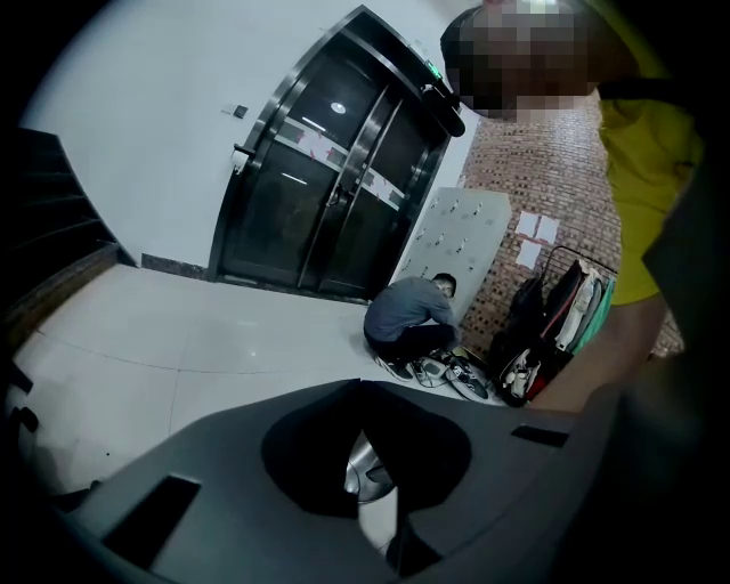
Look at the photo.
Find the depth of pixel (x=362, y=264).
Answer: 219 cm
Does this frame include the person? (Y/N)
Answer: Y
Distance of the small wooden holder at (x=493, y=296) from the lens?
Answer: no small wooden holder in this image
What is the depth value of pixel (x=476, y=175)?
Answer: 202 cm
